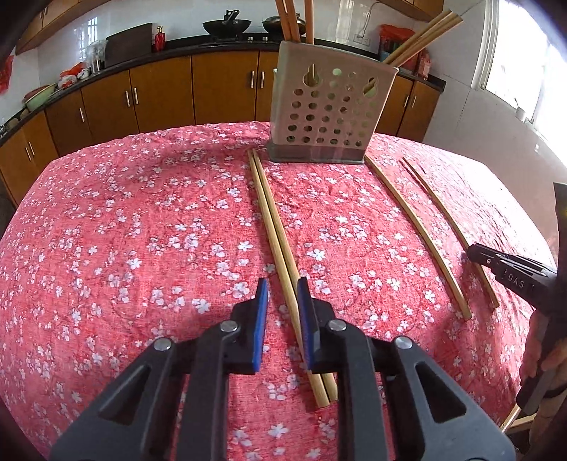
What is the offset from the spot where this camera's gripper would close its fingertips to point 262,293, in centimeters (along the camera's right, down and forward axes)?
(-0.9, -0.5, -2.9)

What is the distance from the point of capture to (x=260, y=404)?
9.2cm

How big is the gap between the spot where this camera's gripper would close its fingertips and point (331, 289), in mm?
38

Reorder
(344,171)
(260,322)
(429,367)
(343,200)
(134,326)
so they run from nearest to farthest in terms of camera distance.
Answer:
(429,367)
(260,322)
(134,326)
(343,200)
(344,171)

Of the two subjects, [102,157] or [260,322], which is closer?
[260,322]

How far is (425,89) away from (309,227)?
184.7 centimetres

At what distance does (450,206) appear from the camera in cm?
24.1

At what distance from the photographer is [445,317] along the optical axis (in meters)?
0.133

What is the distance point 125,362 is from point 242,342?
3.77 inches

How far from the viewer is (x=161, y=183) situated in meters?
0.203

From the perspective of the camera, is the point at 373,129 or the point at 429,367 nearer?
the point at 429,367

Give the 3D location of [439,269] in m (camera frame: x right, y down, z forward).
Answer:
(0.150, 0.036, 0.166)

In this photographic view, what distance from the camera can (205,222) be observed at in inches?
6.85

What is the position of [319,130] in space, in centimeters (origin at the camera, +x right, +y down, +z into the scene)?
(4.1, -11.3, 22.2)

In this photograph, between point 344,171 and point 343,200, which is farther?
point 344,171

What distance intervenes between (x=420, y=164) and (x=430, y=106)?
65.82 inches

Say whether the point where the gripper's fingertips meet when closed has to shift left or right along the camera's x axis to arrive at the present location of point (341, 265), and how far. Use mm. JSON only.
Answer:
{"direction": "right", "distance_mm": 44}

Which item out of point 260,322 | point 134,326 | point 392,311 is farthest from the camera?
point 392,311

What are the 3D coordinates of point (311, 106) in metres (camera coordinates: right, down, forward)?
(0.030, -0.131, 0.201)

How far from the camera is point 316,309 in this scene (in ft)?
0.286

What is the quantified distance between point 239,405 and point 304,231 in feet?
0.451

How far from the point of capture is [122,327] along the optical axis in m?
0.106

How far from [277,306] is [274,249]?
1.67 inches

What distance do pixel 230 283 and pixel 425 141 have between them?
2.102 m

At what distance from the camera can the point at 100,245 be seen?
14.2cm

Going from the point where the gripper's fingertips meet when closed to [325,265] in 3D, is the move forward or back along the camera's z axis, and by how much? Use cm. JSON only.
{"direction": "forward", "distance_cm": 2.8}

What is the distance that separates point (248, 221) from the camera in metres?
0.180
